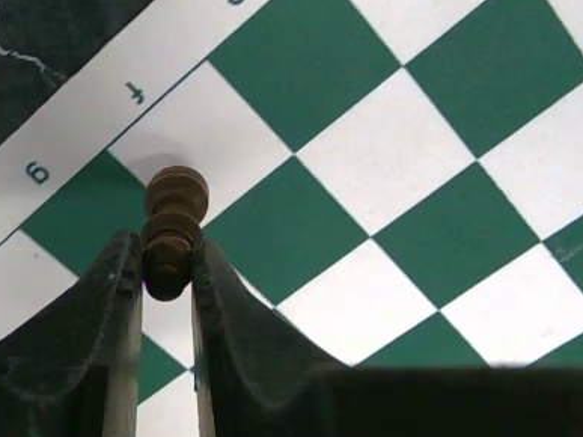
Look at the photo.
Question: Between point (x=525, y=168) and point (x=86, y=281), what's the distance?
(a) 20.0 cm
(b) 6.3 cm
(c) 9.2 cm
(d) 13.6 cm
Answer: d

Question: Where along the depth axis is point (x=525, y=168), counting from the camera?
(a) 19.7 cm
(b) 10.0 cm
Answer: a

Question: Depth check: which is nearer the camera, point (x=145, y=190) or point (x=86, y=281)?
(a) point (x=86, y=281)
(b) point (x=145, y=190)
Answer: a

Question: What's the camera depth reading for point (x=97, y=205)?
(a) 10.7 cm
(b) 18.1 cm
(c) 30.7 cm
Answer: b

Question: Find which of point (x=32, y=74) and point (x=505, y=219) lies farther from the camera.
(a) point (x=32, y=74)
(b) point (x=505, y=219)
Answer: b

